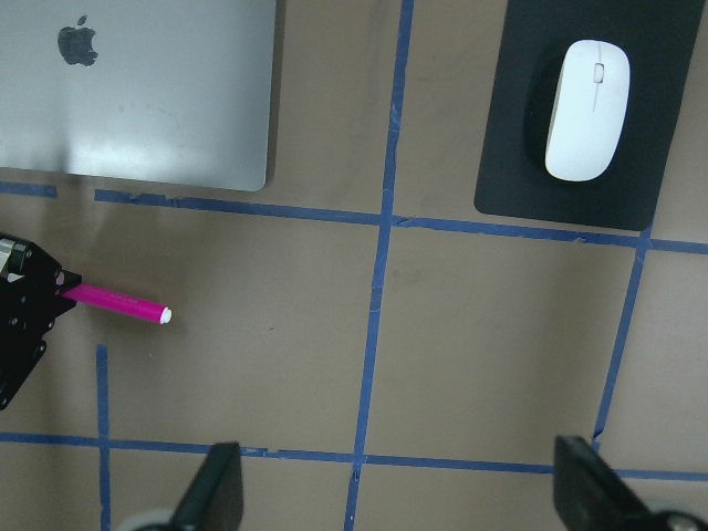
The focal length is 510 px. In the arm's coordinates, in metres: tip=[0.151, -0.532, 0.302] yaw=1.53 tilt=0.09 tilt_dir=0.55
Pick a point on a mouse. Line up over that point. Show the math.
Mouse: pixel (589, 113)
Where the gripper would land: (355, 272)
Gap right in the picture ≈ 0.189 m
Gap up in the picture ≈ 0.131 m
Picture right, in the arm's axes = (cos(yaw), sin(yaw)) = (cos(1.53), sin(1.53)) = (0.041, 0.999)
Picture up, in the arm's axes = (-sin(yaw), cos(yaw)) = (-0.999, 0.041)
Move = gap right * picture right + gap up * picture up = 0.189 * (0.041, 0.999) + 0.131 * (-0.999, 0.041) = (-0.123, 0.194) m
Target = tip + move = (0.151, -0.532) + (-0.123, 0.194) = (0.028, -0.338) m
Distance to move = sqrt((-0.123)^2 + 0.194^2) = 0.230 m
Lined up before the move (within 0.02 m)? 0.230 >= 0.02, so no
